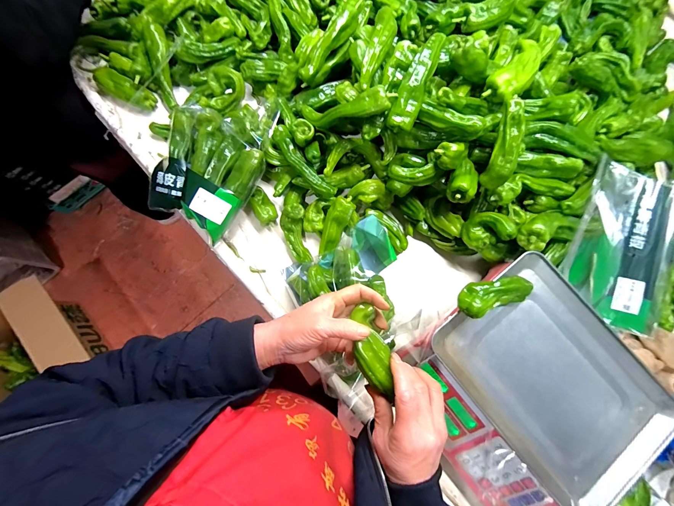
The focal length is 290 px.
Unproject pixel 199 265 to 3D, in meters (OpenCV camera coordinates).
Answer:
(-0.648, 0.058, 1.346)

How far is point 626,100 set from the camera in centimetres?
58.0

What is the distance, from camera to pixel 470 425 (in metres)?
0.456

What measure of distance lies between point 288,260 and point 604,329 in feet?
1.750

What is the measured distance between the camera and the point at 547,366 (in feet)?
1.440

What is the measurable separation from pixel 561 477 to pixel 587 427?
82mm

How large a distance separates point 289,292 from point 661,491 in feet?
2.408

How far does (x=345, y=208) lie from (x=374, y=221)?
0.185ft

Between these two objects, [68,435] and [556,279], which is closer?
[68,435]

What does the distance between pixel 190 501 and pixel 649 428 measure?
0.607m

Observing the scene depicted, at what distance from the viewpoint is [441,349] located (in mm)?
435

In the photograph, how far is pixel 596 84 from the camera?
0.549m

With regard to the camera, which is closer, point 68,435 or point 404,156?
point 68,435

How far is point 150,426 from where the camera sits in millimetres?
226

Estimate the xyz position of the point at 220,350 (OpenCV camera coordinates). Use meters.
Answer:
(-0.131, 0.109, 0.322)

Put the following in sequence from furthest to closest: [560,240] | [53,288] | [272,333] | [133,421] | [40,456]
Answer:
[53,288], [560,240], [272,333], [133,421], [40,456]

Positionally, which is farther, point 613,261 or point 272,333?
point 613,261

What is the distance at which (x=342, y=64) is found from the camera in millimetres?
542

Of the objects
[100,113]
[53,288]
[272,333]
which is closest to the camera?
[272,333]

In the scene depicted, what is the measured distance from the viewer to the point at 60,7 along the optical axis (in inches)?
19.01

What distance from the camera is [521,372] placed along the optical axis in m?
0.435

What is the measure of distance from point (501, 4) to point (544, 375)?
588mm

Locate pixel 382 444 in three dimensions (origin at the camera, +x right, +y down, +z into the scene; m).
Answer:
(0.049, 0.207, 0.308)
